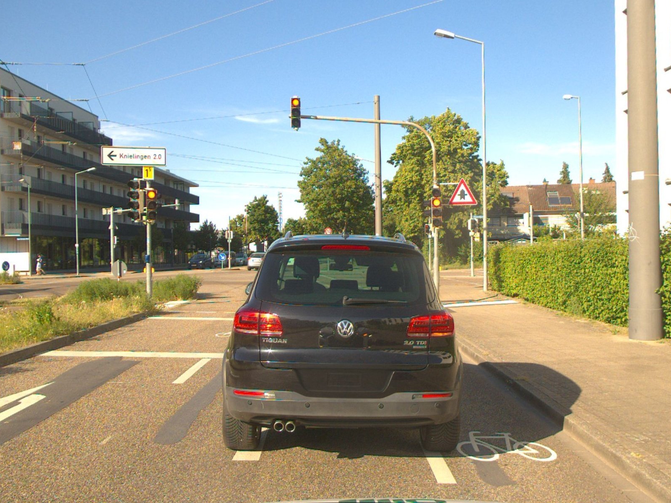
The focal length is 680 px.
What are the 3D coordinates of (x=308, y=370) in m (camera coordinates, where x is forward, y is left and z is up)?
(4.61, 0.18, -0.77)

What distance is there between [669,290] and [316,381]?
8.31 metres

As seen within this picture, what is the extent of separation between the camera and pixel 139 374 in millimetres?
8614

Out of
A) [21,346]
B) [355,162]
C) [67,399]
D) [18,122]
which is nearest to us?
[67,399]

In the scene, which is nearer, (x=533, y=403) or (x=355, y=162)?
(x=533, y=403)

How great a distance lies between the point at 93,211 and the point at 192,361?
70348 mm

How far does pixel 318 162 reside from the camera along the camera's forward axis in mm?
69030

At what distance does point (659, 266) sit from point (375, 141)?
41947mm

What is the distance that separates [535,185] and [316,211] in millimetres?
26295

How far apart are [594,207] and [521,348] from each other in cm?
5519

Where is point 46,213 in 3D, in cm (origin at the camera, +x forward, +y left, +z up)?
(6406, 2698, 334)

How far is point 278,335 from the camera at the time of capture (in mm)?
4709

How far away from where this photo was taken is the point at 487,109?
23.5m

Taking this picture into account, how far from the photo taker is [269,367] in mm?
4647

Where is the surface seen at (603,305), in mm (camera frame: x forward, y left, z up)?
(13220, -5287, -1011)

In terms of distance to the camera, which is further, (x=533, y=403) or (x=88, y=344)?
(x=88, y=344)

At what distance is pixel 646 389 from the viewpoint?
274 inches

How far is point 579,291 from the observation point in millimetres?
14628

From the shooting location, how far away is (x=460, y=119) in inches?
2047

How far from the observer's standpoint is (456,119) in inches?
2044

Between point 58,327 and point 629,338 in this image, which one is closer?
point 629,338

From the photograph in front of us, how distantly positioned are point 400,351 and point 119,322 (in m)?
10.5

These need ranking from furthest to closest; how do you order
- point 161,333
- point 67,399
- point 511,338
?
point 161,333 > point 511,338 > point 67,399
